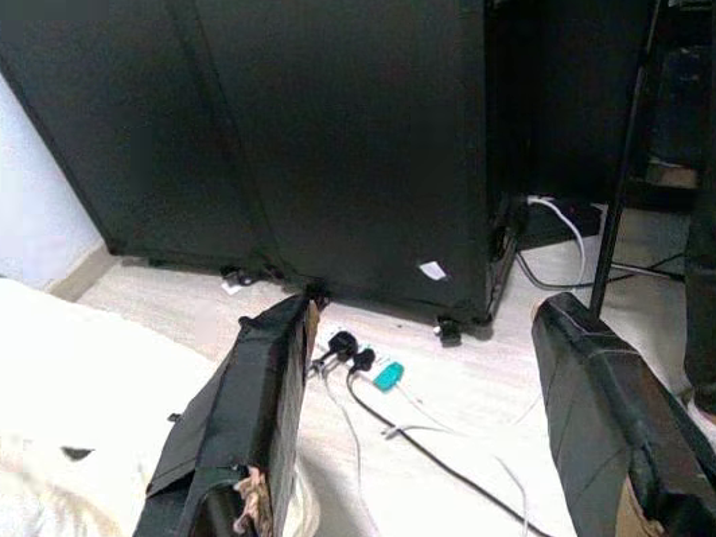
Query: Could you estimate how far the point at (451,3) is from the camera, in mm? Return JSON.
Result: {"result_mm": 585}
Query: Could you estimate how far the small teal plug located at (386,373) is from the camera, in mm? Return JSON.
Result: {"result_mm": 944}
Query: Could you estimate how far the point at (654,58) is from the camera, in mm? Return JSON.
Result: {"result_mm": 703}
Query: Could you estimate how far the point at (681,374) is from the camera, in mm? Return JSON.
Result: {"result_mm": 880}
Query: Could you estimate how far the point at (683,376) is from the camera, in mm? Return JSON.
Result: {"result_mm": 878}
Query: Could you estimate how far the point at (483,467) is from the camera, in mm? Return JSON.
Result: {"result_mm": 827}
